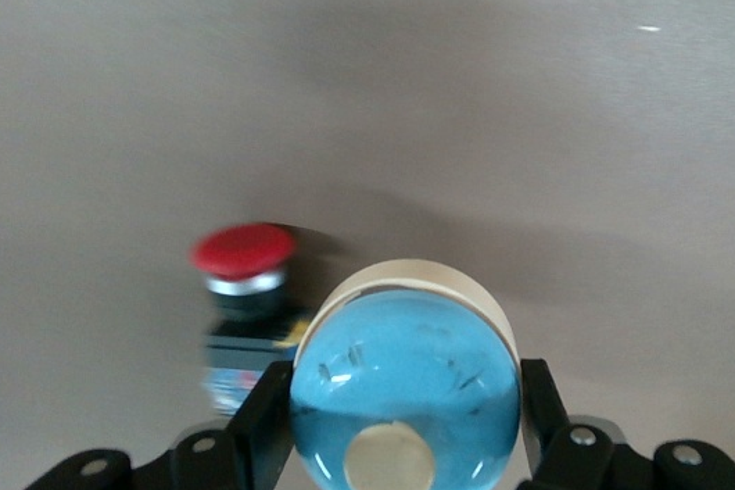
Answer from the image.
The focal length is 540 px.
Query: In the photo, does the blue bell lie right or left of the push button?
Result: right
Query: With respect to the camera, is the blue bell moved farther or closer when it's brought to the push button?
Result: farther
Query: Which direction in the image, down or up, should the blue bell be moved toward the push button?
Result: up
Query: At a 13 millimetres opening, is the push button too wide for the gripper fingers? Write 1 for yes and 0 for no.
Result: 1
